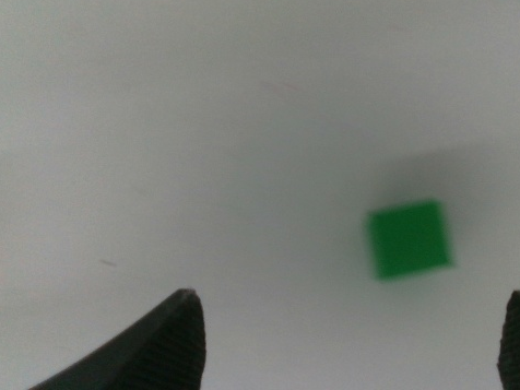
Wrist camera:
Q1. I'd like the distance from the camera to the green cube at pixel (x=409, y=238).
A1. Seen from the camera, the green cube at pixel (x=409, y=238) lies at a depth of 13.3 in.

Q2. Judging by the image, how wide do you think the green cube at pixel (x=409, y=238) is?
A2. The estimated width of the green cube at pixel (x=409, y=238) is 2.0 in.

